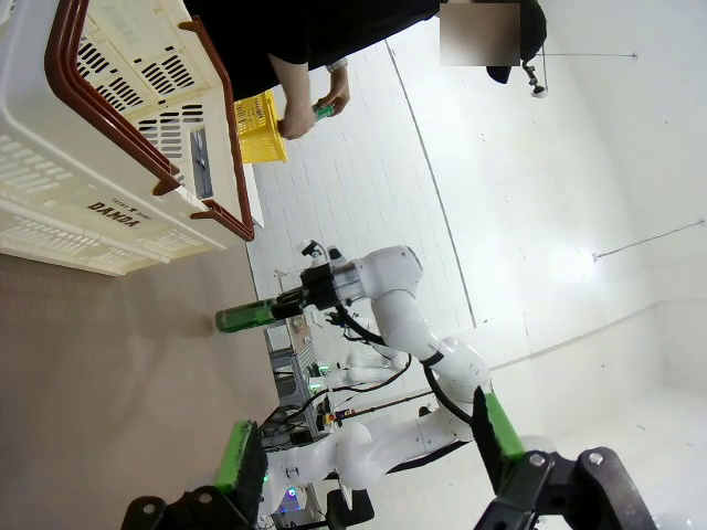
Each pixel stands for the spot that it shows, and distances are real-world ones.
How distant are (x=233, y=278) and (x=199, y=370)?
1.378 ft

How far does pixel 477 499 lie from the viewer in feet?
11.094

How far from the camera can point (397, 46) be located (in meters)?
4.367

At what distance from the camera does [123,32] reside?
1.128ft

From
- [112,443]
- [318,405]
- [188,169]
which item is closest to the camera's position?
[112,443]

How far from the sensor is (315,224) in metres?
4.364

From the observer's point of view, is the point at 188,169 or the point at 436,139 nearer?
the point at 188,169

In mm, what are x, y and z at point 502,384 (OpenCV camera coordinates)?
(1599, 1219, 4037)

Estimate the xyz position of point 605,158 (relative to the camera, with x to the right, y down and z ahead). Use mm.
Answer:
(3021, -1367, 4035)

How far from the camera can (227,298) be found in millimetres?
958

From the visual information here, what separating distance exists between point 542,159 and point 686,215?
179.2 cm

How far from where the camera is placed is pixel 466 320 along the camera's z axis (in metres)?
4.140

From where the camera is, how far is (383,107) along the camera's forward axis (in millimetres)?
4331

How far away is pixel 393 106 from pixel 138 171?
4.523 meters

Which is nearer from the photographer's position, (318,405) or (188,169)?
(188,169)

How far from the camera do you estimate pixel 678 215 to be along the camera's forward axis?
3.267m

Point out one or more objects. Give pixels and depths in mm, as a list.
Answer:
- Shopping basket (104, 210): 273 mm

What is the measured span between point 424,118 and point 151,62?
13.992 ft
